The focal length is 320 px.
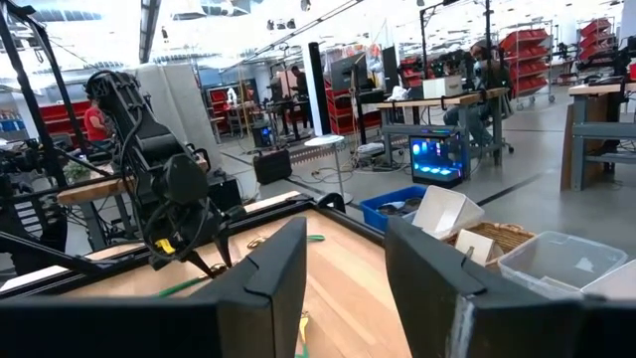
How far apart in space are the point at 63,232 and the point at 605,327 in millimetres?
2371

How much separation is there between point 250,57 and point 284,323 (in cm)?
629.7

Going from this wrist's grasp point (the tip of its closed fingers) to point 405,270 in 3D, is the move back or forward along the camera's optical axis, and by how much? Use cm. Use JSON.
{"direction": "back", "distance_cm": 2.1}

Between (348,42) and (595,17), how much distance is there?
397.8 centimetres

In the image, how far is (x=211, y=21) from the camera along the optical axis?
5457 millimetres

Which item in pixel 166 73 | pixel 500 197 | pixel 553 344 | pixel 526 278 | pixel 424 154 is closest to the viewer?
pixel 553 344

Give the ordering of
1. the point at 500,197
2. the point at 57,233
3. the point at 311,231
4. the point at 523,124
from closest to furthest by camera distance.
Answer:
the point at 311,231 < the point at 57,233 < the point at 500,197 < the point at 523,124

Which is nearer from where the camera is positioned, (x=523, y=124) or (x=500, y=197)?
(x=500, y=197)

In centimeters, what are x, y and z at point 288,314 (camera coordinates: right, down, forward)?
(-0.7, 3.1, 7.4)

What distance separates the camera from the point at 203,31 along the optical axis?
5.433 m

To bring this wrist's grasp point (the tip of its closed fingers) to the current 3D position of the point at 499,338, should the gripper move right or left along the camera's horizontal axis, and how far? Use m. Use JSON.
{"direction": "right", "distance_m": 0.018}

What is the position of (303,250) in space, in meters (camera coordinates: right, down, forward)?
(-0.004, 0.019, 0.089)

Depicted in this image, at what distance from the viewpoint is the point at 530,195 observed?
2.868m

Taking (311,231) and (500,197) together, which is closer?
(311,231)

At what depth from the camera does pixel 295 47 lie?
19.813ft

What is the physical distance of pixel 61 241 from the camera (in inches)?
72.66

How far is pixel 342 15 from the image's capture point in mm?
5600

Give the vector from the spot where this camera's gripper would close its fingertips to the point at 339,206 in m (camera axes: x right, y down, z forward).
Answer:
(0.046, 0.051, 0.723)

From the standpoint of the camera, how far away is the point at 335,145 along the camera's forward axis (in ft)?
10.467

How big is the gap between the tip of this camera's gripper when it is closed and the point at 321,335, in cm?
35.2

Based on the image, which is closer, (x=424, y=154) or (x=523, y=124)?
(x=424, y=154)

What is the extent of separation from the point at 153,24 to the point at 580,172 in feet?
18.349

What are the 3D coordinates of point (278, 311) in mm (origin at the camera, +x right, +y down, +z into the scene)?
(-8, 27, 65)

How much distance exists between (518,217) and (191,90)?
3687 millimetres

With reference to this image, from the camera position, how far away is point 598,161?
9.143 feet

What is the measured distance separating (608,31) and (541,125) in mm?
1809

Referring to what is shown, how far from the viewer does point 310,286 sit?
1.705 feet
